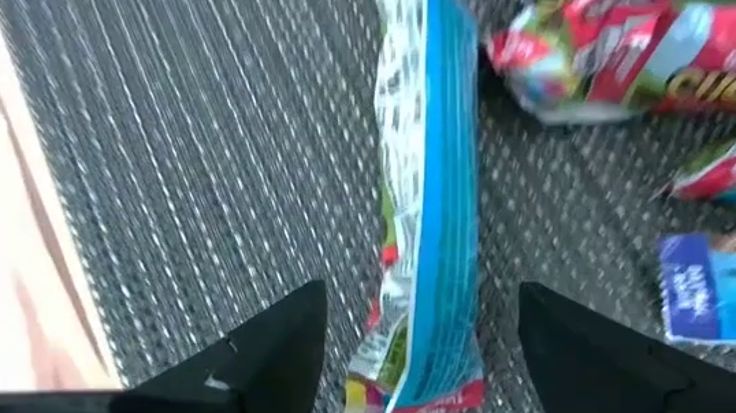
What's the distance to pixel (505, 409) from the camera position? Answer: 4.7 in.
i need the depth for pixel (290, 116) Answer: 5.5 in.
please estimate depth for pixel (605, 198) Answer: 5.2 in.
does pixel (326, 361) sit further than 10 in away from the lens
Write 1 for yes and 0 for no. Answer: 0
